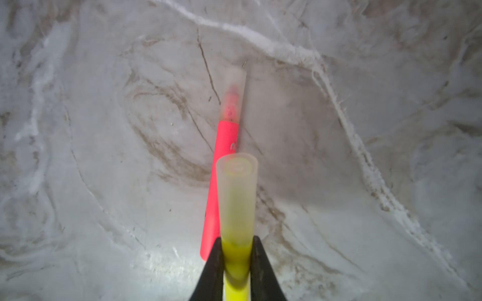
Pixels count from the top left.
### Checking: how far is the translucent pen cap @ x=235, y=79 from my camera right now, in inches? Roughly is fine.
The depth is 5in.

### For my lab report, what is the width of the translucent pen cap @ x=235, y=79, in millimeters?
About 16mm, judging by the image.

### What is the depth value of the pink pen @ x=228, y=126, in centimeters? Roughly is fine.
Estimated at 12cm.

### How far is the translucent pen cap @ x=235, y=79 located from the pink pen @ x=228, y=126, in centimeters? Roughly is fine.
Approximately 4cm.

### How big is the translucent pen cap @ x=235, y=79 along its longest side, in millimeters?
Estimated 42mm.

